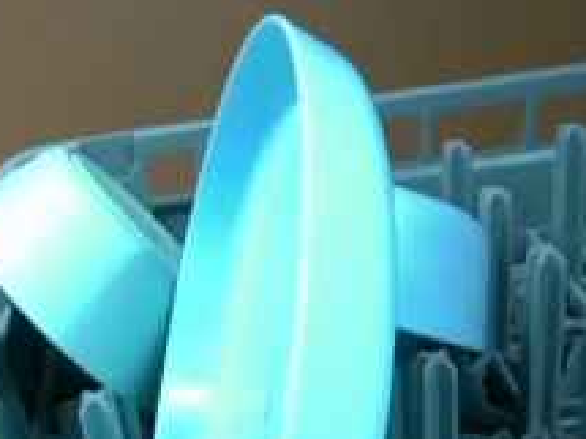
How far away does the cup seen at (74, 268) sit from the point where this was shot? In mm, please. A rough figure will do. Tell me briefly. It's about 311 mm away.
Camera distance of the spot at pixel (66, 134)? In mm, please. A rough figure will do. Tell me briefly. The depth is 595 mm.
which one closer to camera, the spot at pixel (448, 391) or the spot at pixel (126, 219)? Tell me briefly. That would be the spot at pixel (448, 391).
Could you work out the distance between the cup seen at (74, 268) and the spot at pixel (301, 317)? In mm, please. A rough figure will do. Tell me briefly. Estimated: 175 mm.
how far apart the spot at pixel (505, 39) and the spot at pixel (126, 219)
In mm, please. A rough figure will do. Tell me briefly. I get 369 mm.
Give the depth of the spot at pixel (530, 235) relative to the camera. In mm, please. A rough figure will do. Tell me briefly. Somewhere near 491 mm.
